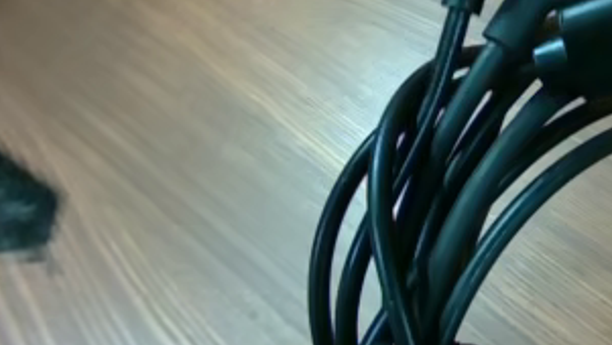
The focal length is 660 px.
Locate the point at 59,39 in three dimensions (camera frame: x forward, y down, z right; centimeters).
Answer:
(62.3, -11.9, -21.1)

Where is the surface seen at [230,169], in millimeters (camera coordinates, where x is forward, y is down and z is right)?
(469, -3, -48)

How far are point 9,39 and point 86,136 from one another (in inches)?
6.90

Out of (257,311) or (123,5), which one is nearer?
(257,311)

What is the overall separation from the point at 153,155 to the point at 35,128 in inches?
5.26

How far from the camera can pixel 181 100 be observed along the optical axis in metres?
0.520

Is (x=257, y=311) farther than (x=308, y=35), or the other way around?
(x=308, y=35)

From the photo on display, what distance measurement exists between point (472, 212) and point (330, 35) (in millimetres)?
403

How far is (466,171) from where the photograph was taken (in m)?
0.094

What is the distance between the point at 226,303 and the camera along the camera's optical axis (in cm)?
42.8

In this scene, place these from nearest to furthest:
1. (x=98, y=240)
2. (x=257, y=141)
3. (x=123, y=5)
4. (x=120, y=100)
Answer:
(x=257, y=141) → (x=98, y=240) → (x=120, y=100) → (x=123, y=5)

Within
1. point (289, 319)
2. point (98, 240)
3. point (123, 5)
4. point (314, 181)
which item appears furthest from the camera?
point (123, 5)

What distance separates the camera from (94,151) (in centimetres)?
54.0

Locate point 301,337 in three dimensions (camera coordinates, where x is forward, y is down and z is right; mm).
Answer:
(394, 95, 0)

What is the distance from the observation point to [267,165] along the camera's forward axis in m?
0.457

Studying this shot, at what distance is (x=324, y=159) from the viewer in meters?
0.437

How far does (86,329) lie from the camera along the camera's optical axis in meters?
0.472

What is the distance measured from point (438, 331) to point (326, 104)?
37.2cm

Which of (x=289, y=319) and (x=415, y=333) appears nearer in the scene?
(x=415, y=333)

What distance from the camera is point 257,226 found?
440mm

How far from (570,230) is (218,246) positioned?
8.86 inches

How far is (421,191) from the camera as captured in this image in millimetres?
95

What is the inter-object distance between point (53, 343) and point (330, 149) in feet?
0.738
